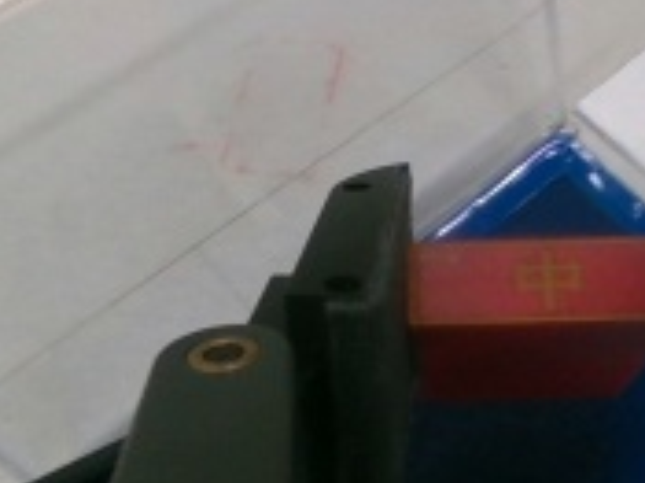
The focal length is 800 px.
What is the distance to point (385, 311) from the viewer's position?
0.270 feet

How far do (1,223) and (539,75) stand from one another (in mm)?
139

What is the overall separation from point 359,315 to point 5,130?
0.16 m

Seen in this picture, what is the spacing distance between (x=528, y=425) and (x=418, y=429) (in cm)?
2.3

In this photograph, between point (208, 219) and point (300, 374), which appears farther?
point (208, 219)

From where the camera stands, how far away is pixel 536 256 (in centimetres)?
10.0

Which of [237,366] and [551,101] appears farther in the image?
[551,101]

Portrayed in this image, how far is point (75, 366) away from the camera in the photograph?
7.44 inches

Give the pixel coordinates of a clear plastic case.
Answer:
(123, 178)

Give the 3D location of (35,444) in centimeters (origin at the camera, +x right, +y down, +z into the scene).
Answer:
(-6.0, 4.4, 18.1)

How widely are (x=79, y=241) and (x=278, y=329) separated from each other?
0.12 m

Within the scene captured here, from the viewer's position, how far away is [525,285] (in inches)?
3.88

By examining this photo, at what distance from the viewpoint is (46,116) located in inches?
8.66

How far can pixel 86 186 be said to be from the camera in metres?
0.21

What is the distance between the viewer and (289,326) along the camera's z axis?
3.25 inches

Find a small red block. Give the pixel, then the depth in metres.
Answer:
(543, 311), 0.097 metres

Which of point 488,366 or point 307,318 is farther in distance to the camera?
point 488,366

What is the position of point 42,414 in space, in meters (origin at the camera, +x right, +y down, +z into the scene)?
(-0.059, 0.038, 0.184)

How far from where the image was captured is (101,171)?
0.21 meters
